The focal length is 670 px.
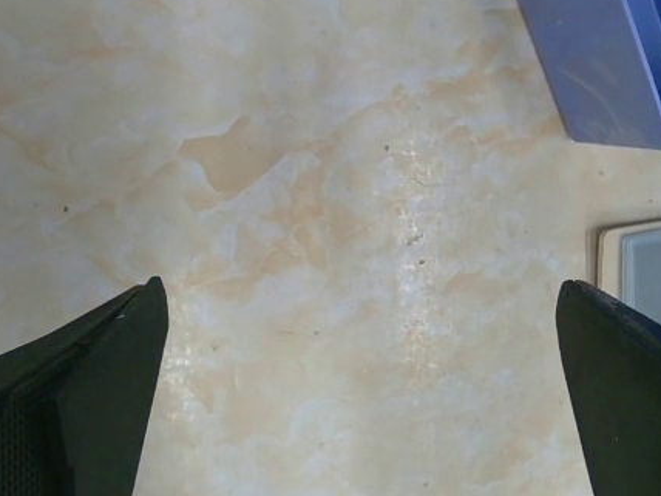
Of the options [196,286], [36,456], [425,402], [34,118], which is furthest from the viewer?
[425,402]

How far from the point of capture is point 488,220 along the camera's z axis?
319mm

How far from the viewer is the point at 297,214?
29.2cm

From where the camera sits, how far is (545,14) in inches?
11.40

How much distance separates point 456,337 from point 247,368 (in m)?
0.10

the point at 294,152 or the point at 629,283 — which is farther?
the point at 629,283

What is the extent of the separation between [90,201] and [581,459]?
0.28 metres

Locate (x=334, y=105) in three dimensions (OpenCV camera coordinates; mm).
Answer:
(2, -62, 289)

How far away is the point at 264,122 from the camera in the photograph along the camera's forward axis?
282 millimetres

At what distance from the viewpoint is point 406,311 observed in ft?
1.03

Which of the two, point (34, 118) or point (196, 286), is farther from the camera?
point (196, 286)

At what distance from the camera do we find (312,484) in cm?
31.7

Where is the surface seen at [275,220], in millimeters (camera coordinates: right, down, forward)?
(-23, -12, 290)

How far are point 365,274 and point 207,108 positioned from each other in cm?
10.1

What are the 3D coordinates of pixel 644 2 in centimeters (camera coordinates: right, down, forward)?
(15.5, -12.1, 31.5)

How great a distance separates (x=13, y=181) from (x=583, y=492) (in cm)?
32.1

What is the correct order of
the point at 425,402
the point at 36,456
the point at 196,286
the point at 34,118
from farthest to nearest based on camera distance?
the point at 425,402
the point at 196,286
the point at 34,118
the point at 36,456

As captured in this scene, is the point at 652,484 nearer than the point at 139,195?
Yes

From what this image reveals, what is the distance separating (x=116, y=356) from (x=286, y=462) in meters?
0.21

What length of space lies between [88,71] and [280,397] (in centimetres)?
16.0

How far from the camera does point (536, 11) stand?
0.967ft

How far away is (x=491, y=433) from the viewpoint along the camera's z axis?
340 mm

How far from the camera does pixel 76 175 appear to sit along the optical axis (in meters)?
0.27
